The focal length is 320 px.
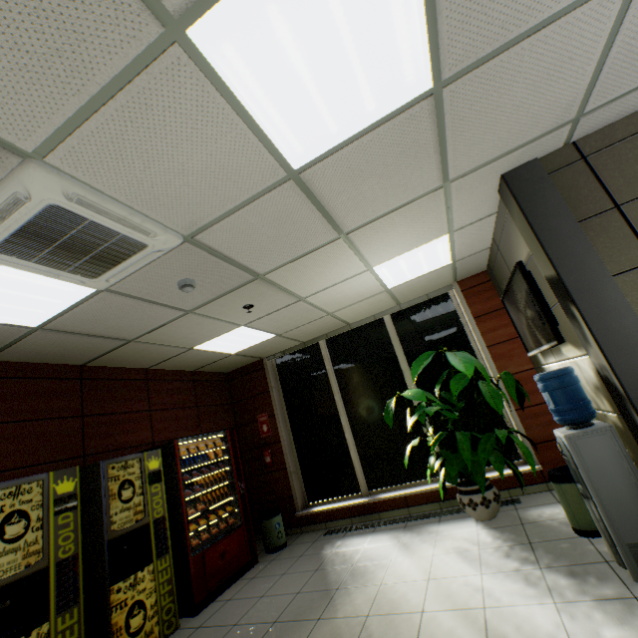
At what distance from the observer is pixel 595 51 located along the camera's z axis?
6.35 feet

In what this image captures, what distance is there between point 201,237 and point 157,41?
136 centimetres

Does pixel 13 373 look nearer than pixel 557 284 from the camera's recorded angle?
No

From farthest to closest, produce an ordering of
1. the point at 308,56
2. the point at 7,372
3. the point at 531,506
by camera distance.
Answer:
1. the point at 531,506
2. the point at 7,372
3. the point at 308,56

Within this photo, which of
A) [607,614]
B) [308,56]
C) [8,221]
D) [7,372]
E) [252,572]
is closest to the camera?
[308,56]

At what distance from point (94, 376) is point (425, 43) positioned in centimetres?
518

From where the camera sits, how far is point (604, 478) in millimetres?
2488

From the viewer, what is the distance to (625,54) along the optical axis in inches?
79.3

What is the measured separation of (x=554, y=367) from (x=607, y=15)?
3.21 meters

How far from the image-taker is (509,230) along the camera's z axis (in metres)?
3.33

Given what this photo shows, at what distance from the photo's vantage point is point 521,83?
2.01 m

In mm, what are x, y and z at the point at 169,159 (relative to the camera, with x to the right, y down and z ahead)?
(-858, -921, 1836)

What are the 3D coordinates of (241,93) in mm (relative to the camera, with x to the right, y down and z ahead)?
(-389, -1136, 1604)

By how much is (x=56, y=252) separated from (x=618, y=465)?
4.43 meters

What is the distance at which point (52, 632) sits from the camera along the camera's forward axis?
2.67m

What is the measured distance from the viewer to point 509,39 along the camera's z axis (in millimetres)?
1721

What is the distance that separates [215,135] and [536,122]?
7.58 feet

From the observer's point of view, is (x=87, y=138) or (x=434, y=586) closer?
(x=87, y=138)

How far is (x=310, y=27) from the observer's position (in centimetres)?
142

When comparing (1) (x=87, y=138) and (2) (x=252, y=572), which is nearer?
(1) (x=87, y=138)

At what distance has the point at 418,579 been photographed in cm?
318

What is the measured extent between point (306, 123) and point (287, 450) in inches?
224

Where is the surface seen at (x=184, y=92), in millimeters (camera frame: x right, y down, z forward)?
(-643, -1087, 1529)
